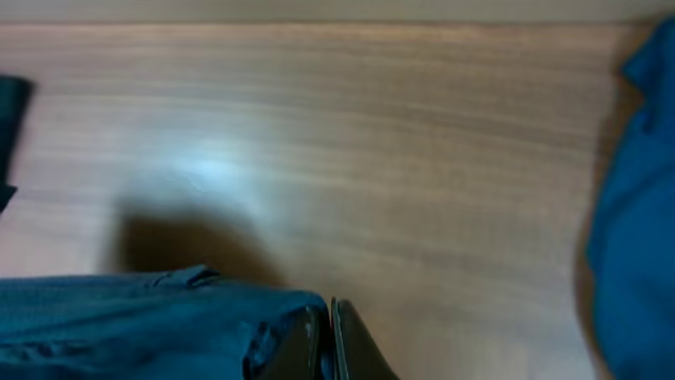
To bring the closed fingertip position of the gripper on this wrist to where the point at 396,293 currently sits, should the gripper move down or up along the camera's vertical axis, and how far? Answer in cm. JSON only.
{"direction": "down", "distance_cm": 6.0}

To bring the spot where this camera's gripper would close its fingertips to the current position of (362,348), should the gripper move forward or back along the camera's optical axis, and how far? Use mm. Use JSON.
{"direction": "back", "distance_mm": 31}

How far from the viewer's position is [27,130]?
1.455 ft

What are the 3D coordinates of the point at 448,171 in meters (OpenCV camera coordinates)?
(0.106, -0.016, 0.317)

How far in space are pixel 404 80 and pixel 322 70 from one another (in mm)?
87

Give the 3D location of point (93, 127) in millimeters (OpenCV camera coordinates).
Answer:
(-298, -77, 420)

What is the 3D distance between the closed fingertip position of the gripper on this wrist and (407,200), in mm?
238

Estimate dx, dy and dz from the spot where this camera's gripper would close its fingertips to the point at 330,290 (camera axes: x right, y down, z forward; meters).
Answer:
(-0.003, 0.061, 0.229)

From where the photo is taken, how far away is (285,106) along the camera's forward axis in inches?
14.34

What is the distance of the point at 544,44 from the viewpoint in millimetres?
314

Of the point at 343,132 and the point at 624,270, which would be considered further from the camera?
the point at 343,132

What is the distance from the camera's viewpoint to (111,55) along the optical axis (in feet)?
1.414

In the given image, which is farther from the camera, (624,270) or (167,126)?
(167,126)

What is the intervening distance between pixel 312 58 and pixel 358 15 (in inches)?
2.50

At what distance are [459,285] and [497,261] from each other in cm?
3.9

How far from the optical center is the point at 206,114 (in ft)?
1.264

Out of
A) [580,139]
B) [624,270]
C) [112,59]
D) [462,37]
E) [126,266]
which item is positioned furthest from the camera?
[112,59]

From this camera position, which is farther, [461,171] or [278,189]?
[278,189]

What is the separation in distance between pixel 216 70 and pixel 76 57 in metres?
0.213

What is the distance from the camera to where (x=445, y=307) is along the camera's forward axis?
299 millimetres

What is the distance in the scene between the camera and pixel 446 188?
1.032 ft

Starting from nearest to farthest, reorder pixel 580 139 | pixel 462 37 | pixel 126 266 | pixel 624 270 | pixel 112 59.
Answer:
pixel 624 270 → pixel 580 139 → pixel 462 37 → pixel 126 266 → pixel 112 59

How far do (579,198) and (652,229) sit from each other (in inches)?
2.01

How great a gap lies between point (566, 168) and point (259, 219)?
11.34 inches

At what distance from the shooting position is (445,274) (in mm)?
303

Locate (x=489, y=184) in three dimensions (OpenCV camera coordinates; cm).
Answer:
(14.0, -0.4, 30.7)

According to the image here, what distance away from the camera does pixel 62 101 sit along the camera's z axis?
438 millimetres
